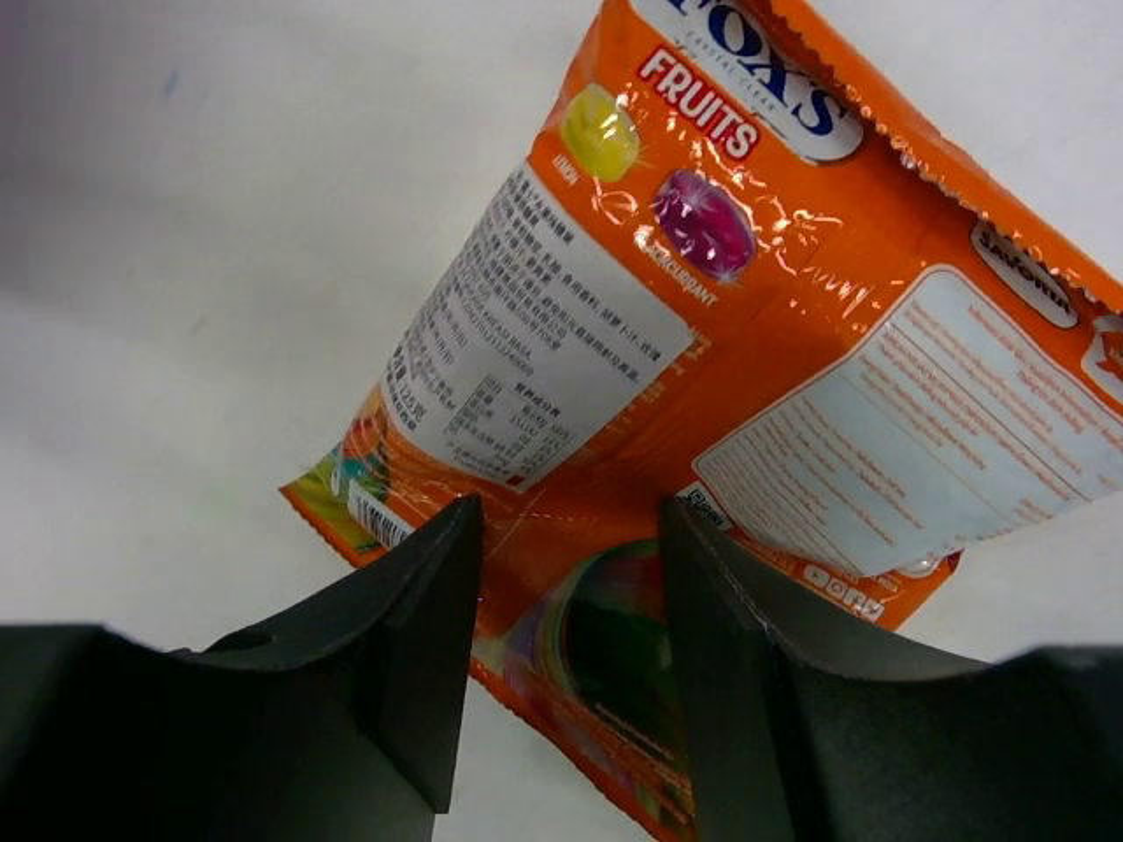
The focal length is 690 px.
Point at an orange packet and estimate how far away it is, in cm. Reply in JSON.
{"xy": [743, 293], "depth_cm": 10.6}
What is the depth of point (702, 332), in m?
0.110
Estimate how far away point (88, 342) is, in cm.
19.5
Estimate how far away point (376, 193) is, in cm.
17.2
